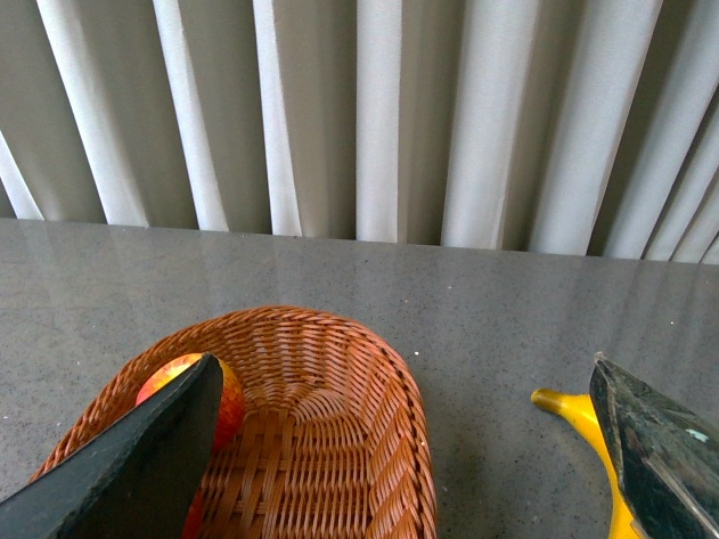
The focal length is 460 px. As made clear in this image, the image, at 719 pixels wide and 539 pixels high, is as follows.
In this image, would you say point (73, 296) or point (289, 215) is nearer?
point (73, 296)

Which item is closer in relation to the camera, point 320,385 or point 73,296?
point 320,385

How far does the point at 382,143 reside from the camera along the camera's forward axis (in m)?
0.59

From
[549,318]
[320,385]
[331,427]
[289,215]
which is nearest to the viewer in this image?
[331,427]

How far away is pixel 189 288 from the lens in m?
0.57

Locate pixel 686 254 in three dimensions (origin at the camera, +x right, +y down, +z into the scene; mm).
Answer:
(469, -21, 644)

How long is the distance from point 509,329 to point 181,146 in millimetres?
524

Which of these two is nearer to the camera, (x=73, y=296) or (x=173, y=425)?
(x=173, y=425)

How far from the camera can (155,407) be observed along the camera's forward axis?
0.08m

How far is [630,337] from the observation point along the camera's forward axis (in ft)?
1.63

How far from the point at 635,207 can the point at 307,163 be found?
0.45 metres

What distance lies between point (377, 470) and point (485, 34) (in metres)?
0.47

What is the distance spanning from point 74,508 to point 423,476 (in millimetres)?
239

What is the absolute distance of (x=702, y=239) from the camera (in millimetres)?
627

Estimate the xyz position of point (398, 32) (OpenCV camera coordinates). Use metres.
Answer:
(0.044, -0.267, 0.512)

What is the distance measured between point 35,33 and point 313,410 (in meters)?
0.62

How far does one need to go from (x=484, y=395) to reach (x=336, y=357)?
14.5cm

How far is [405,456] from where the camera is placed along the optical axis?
0.28 metres

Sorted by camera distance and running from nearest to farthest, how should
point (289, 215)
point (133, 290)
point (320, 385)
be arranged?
point (320, 385) → point (133, 290) → point (289, 215)

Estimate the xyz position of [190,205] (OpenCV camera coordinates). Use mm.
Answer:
(-270, -102, 729)

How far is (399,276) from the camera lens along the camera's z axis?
60.3 centimetres

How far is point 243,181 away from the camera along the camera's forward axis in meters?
0.68

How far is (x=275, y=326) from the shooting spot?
1.338ft
